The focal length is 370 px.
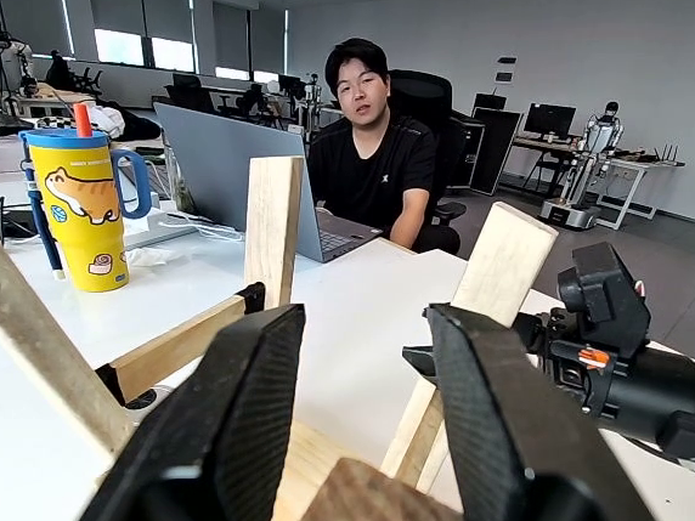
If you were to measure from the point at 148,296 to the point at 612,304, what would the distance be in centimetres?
48.2

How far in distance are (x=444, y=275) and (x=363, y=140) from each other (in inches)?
23.86

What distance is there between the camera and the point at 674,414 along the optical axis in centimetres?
17.4

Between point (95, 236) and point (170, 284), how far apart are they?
4.00 inches

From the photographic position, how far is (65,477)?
251mm

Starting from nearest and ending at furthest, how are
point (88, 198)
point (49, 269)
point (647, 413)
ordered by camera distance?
1. point (647, 413)
2. point (88, 198)
3. point (49, 269)

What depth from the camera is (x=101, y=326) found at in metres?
0.41

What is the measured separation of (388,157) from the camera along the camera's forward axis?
42.63 inches

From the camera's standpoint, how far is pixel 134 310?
442 mm

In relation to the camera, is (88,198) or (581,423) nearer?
(581,423)

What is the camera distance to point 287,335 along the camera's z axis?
3.25 inches

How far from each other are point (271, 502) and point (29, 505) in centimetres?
27.4

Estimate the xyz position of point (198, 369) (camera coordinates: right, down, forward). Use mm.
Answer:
(-26, 19, 64)

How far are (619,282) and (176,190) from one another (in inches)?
28.84

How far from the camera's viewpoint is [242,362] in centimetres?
6.4

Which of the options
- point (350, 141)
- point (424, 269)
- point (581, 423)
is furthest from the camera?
point (350, 141)

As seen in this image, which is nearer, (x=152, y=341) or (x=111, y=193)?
(x=152, y=341)

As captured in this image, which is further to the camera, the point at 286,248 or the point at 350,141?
the point at 350,141

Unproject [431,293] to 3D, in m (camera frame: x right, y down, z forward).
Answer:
(0.133, 0.052, 0.568)

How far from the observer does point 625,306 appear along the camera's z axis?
175 millimetres

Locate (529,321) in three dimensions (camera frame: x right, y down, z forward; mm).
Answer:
(111, 37, 220)

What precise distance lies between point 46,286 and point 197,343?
37.7 centimetres

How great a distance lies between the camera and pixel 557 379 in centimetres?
19.4
